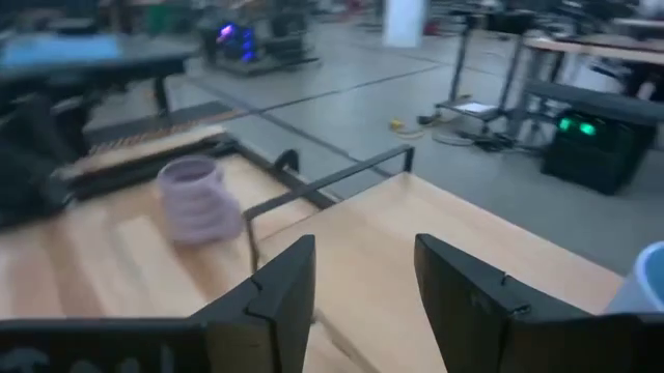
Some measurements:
camera-to-surface at (582, 98) distance (m):
2.2
depth reading for the surface at (271, 21) (m):
4.9
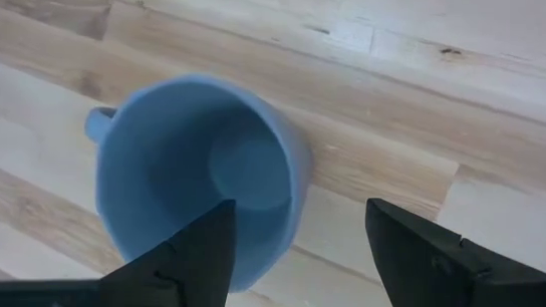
camera-to-surface at (530, 133) distance (m):
0.2
depth reading for the surface at (223, 24) (m):
0.2
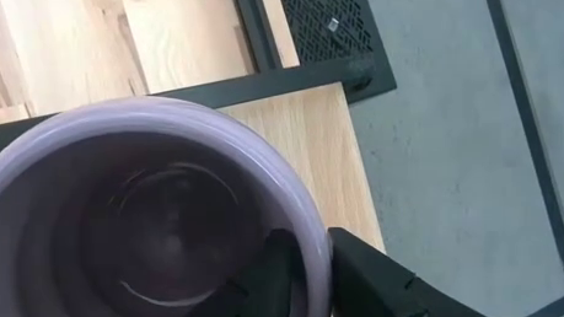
camera-to-surface at (441, 14) distance (m):
1.6
depth reading for the surface at (513, 15) (m):
1.7
